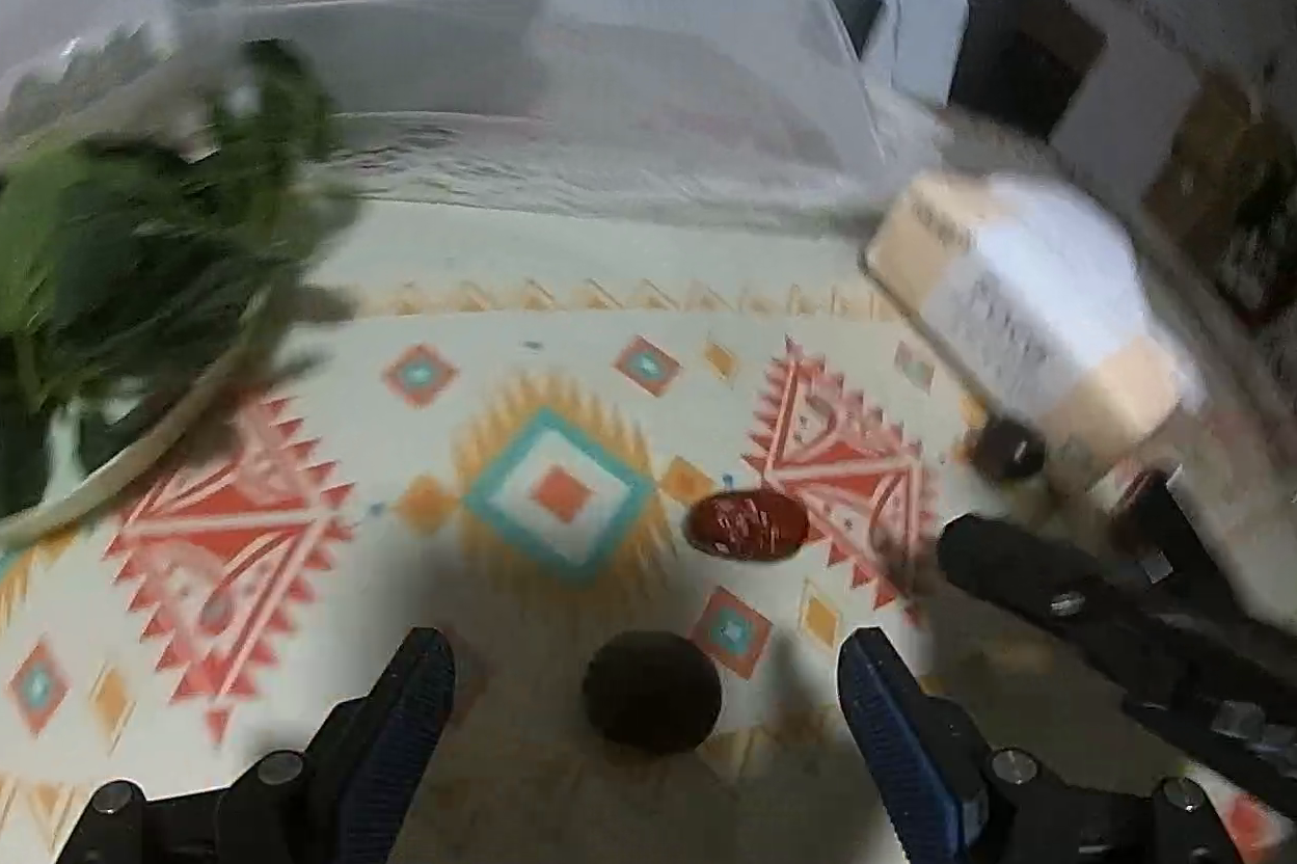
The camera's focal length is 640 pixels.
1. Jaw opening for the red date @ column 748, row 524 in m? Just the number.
0.02
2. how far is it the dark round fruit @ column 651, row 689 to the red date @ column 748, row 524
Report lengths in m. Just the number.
0.05
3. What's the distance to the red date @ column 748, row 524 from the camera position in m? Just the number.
0.16
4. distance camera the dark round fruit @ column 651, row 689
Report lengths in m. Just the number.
0.12
